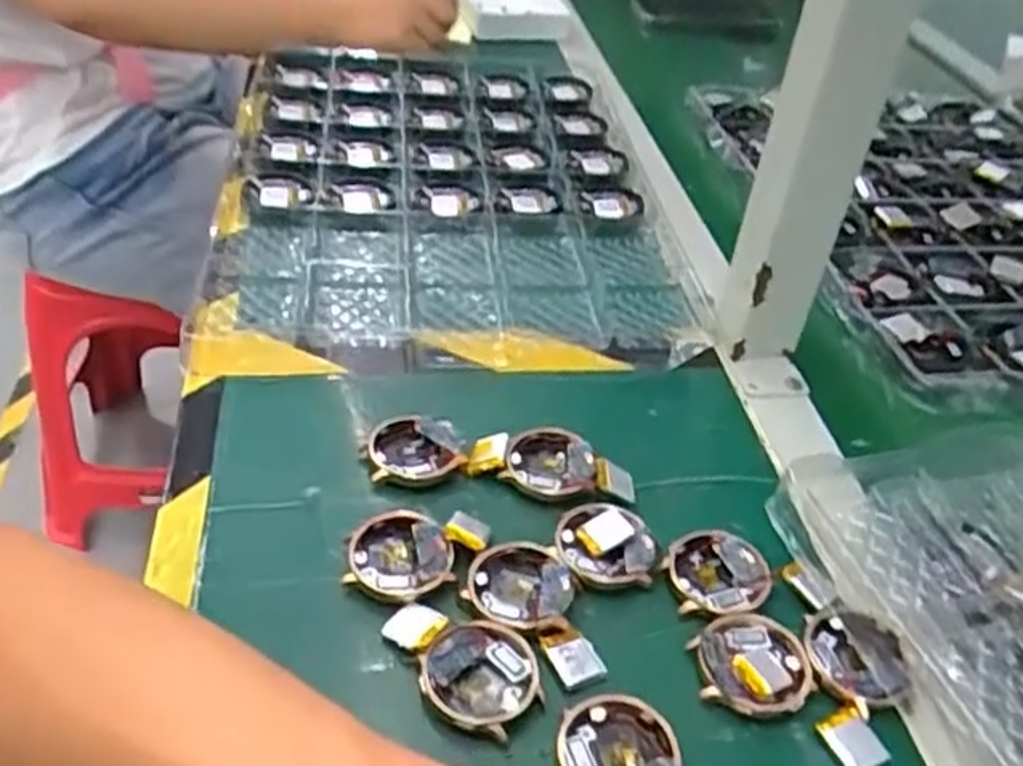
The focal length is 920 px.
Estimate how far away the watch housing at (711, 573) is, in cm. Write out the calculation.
Endpoints: (663, 568), (770, 568)
Physical size ≈ 4.7 cm
Apparent size = 770 - 663 = 107 px
Depth = focal length · physical size / apparent size = 920 · 4.7 / 107 = 40.4 cm
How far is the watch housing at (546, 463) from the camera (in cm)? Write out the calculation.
Endpoints: (497, 474), (596, 473)
Physical size ≈ 4.8 cm
Apparent size = √((596 - 497)² + (474 - 473)²) = 99 px
Depth = focal length · physical size / apparent size = 920 · 4.8 / 99 = 44.6 cm
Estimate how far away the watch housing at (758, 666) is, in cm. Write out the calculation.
Endpoints: (698, 666), (811, 666)
Physical size ≈ 4.6 cm
Apparent size = 811 - 698 = 113 px
Depth = focal length · physical size / apparent size = 920 · 4.6 / 113 = 37.5 cm
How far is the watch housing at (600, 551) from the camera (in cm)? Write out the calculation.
Endpoints: (554, 546), (658, 546)
Physical size ≈ 4.6 cm
Apparent size = 658 - 554 = 104 px
Depth = focal length · physical size / apparent size = 920 · 4.6 / 104 = 40.7 cm
